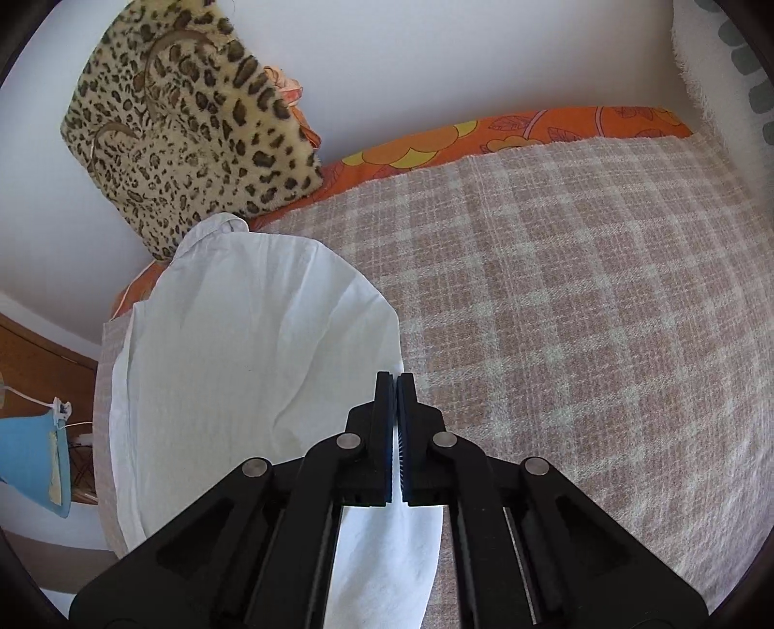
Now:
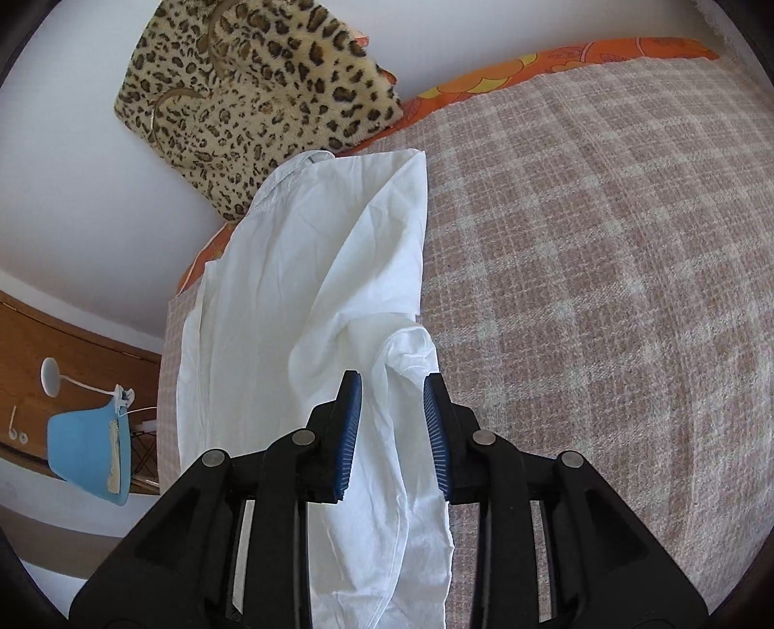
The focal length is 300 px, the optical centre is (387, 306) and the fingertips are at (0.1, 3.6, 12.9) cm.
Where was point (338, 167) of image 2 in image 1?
[247, 245]
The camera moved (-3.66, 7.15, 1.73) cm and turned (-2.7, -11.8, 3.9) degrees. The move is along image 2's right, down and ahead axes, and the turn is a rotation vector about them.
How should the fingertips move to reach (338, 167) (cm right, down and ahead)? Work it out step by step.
In image 1: (247, 245)
Lens distortion: too large to triangulate
Depth by eye ≈ 27.6 cm
Right of the camera ≈ -5.0 cm
Down from the camera ≈ -14.0 cm
Offset = (right, down, depth) − fingertips = (-5.0, -14.0, 27.6) − (0.1, 3.6, 12.9) = (-5.1, -17.6, 14.7) cm
Would the fingertips close on that exact spot? no
